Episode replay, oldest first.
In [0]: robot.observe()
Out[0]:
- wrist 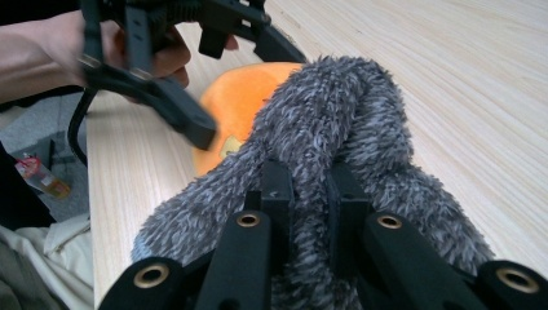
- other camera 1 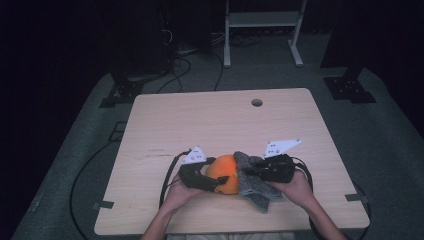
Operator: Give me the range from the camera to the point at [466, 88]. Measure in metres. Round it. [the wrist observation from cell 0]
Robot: 0.28 m.
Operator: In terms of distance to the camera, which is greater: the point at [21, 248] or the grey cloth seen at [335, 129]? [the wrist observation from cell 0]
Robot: The point at [21, 248].
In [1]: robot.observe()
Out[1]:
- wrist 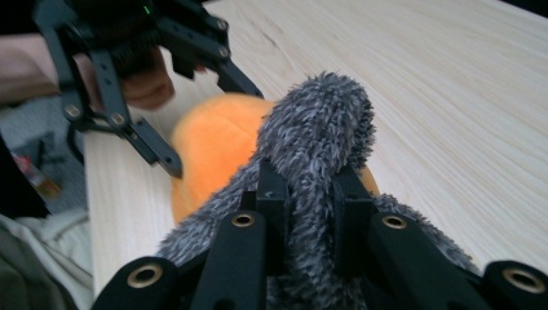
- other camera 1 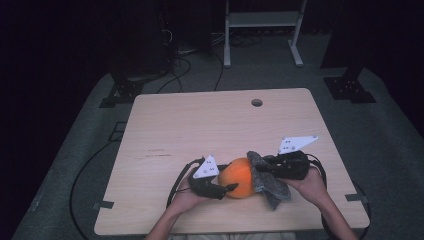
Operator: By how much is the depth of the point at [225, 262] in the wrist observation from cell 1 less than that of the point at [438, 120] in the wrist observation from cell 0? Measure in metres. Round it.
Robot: 0.20 m.
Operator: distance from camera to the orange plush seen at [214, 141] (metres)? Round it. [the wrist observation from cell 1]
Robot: 0.13 m.
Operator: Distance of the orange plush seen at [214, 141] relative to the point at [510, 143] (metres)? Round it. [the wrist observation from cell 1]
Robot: 0.27 m.
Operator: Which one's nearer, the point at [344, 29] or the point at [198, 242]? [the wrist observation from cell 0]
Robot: The point at [198, 242].
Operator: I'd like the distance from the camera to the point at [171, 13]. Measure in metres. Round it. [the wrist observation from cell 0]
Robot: 0.18 m.
